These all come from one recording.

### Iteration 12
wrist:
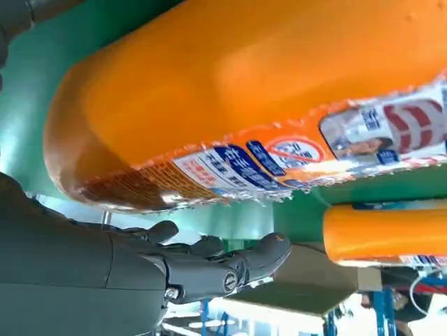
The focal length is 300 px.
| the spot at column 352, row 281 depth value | 24.8 inches |

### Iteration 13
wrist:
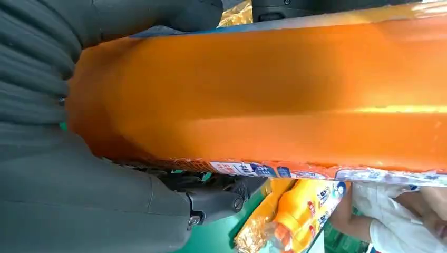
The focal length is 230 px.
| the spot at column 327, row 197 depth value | 19.8 inches |
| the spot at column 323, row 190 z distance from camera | 18.9 inches |
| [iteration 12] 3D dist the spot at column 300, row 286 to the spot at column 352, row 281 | 4.2 inches |
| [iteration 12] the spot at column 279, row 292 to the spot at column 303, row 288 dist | 2.4 inches |
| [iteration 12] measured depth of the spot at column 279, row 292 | 24.4 inches |
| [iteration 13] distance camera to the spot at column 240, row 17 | 11.6 inches |
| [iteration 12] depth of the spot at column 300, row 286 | 26.0 inches |
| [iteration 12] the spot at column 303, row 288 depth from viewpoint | 25.4 inches |
